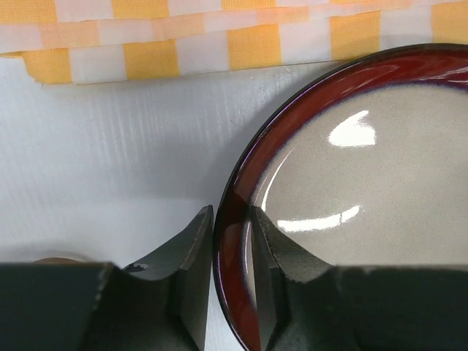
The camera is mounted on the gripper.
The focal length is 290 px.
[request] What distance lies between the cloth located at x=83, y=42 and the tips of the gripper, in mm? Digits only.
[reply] 109
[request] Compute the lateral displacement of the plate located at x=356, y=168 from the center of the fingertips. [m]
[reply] right: 0.066
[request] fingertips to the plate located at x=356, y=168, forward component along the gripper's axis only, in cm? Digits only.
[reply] 2.0
